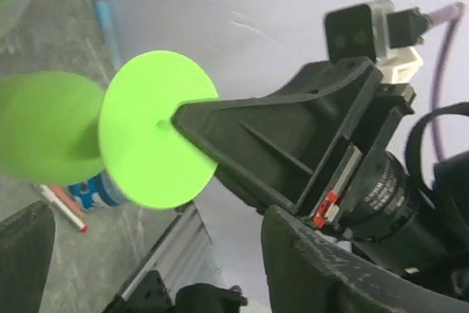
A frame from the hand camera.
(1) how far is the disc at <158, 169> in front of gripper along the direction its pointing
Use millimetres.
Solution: 52 mm
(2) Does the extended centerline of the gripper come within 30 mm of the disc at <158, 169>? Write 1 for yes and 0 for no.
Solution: 0
